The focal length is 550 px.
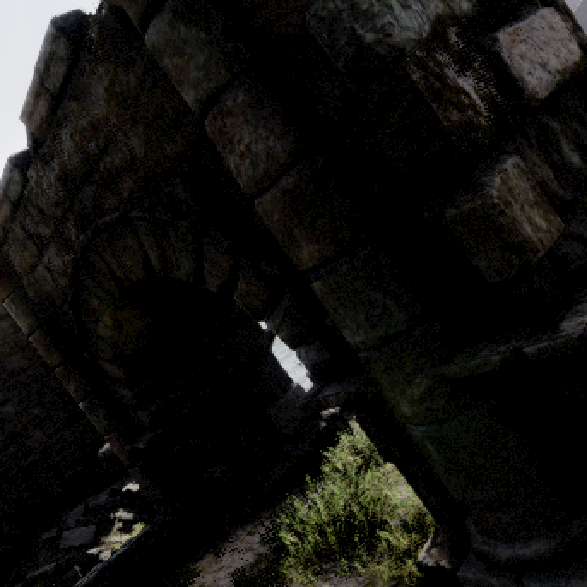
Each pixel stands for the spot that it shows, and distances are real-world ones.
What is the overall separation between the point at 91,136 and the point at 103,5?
3.82 ft

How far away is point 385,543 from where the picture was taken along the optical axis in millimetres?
5611

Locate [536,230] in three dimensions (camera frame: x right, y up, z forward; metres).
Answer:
(1.30, 0.33, 3.39)

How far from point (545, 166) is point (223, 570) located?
5.46m

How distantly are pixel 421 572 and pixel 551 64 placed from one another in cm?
404

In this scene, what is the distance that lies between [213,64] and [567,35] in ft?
8.49

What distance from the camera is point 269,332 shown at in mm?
8984

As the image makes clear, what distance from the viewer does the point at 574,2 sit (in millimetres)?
66072

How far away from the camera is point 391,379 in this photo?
12.5 feet

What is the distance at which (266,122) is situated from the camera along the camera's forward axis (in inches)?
138

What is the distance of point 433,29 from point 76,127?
320 centimetres

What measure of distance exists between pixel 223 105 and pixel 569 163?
2274 mm

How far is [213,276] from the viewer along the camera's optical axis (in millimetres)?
4857

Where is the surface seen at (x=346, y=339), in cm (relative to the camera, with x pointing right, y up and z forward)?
(33, -34, 389)

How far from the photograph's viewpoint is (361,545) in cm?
547

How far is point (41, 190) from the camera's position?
5.87 metres

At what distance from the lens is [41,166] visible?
18.4ft

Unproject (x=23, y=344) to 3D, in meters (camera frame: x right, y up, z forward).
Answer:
(-6.36, -1.20, 11.86)
